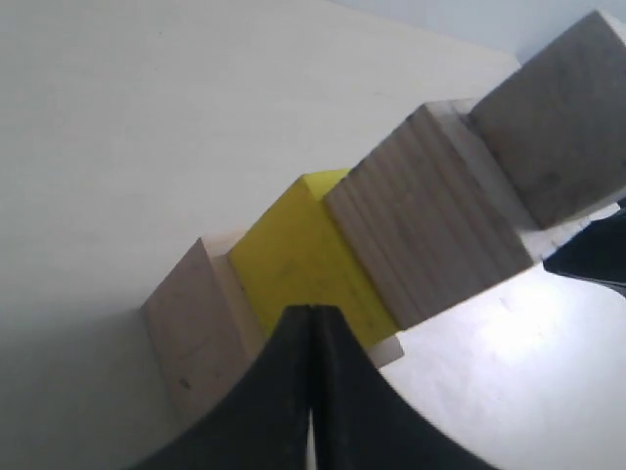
Question: Can you tell how far pixel column 186, row 293 is from the camera? Report lengths in m.
Answer: 0.216 m.

Question: How much distance separates the camera from pixel column 129, row 172? Report lengths in m.
Answer: 0.288 m.

Question: Is pixel column 131, row 80 nearer the camera than pixel column 508, row 308 is?
Answer: Yes.

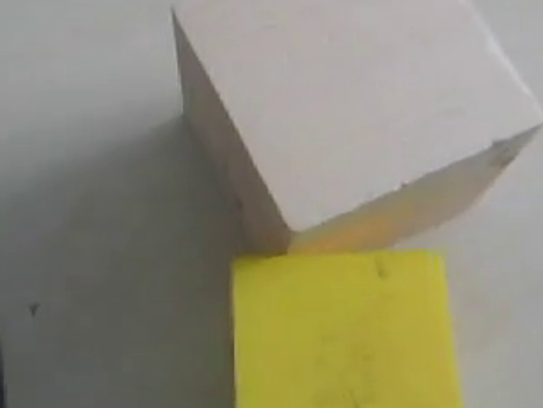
Question: Can you tell how far pixel column 533, row 334 is from the camera? Report lengths in m.
Answer: 0.300 m.

Question: How much distance separates the camera from pixel column 380, row 59? Report lengths in m.
Answer: 0.244 m.

Question: Is pixel column 391, row 162 nearer the camera than pixel column 183, row 252 is?
Answer: Yes.

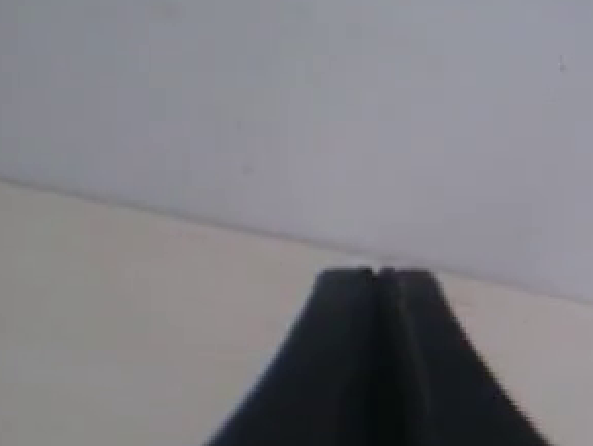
Question: Can you tell how far pixel column 571, row 244 is from the camera? Report lengths in m.
Answer: 0.682 m.

Question: How much distance separates the camera from pixel column 567, row 7? Report lengths in m.
Answer: 0.551 m.

